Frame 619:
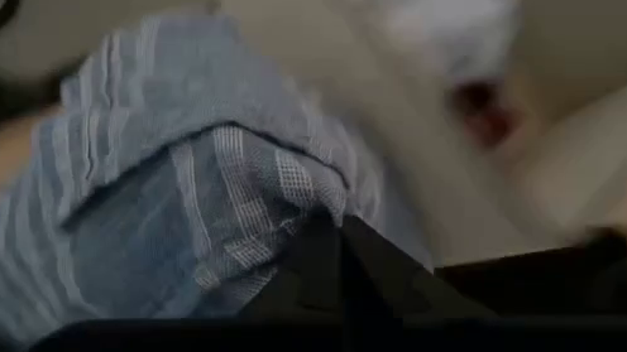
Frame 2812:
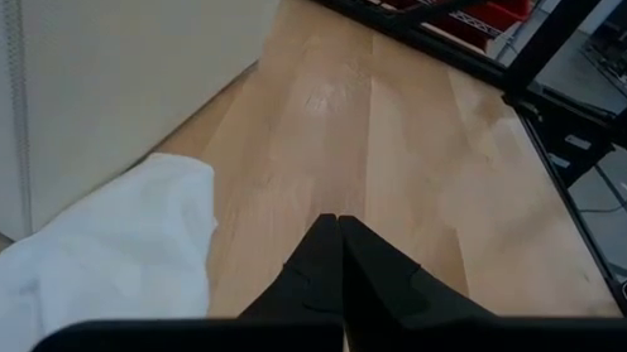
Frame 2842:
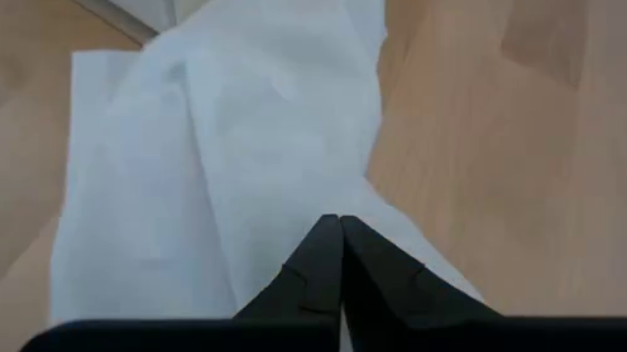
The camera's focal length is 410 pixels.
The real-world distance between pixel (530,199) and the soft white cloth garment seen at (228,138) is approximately 13 cm.
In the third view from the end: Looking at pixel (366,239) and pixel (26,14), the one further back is pixel (26,14).
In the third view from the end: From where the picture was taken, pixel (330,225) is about 10 cm away.
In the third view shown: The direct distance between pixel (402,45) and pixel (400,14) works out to 2 cm.
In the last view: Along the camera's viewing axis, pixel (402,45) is 20 cm out.
